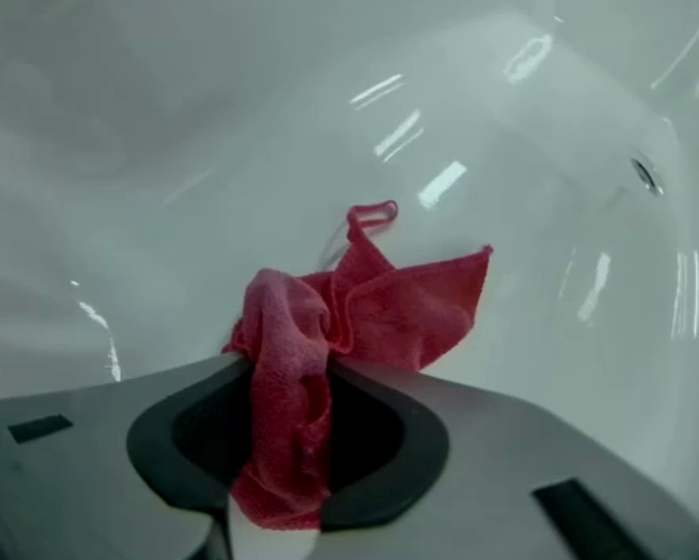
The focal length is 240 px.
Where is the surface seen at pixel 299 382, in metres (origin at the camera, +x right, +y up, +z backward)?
(-0.019, -0.043, -0.096)

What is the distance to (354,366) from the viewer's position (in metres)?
0.10

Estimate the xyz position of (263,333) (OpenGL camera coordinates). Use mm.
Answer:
(-36, -24, -97)

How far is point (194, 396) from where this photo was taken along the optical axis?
0.205 feet

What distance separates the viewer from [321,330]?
108mm

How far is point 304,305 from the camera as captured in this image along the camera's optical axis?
10.5 centimetres

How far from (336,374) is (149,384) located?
0.07m

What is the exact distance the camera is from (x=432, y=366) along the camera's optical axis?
15.7 cm

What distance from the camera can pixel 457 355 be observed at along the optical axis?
0.537 ft

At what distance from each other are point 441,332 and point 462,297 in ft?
0.09

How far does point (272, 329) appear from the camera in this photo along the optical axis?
3.83 inches

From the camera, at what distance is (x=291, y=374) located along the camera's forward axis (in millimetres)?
94

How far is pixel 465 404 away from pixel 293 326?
69mm

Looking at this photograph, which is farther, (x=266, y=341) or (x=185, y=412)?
(x=266, y=341)

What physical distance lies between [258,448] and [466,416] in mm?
83

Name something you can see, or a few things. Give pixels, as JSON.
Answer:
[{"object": "red cloth", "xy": [363, 307]}, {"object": "drain", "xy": [646, 174]}]
